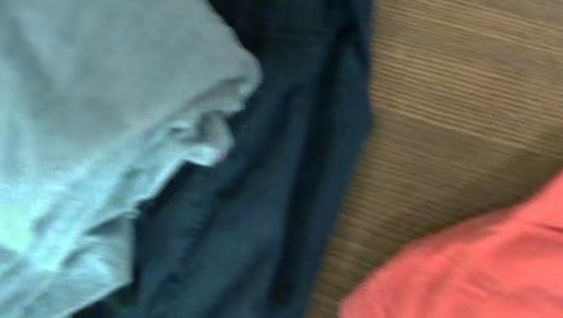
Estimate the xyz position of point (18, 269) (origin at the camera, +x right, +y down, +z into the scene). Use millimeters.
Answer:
(-103, 44, 201)

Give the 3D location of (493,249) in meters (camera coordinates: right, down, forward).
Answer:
(0.097, 0.041, 0.210)

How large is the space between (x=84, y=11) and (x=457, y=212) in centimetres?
18.0

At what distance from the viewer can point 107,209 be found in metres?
0.205

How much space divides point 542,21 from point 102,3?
0.652 ft

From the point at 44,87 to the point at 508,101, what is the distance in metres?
0.201

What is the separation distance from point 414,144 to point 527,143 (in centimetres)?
5.5

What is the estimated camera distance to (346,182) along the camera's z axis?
233 mm

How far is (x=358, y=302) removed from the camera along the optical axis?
0.225 m

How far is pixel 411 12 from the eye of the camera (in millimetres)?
249

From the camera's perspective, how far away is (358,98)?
23.7 cm

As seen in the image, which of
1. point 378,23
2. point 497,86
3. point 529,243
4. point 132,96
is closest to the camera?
point 132,96

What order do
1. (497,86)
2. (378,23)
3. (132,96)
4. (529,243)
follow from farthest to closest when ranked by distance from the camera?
1. (378,23)
2. (497,86)
3. (529,243)
4. (132,96)

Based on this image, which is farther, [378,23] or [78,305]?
[378,23]

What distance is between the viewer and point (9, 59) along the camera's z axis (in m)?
0.195

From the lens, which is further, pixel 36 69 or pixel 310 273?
pixel 310 273

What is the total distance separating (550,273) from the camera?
20.5 centimetres

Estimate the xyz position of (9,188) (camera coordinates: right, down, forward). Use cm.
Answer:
(-10.0, 1.1, 19.1)

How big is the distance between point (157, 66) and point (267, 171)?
64 mm

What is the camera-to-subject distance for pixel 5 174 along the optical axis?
19.1 centimetres

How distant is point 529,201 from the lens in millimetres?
208

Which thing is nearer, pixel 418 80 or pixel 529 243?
pixel 529 243

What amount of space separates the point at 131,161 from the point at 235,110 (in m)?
0.048
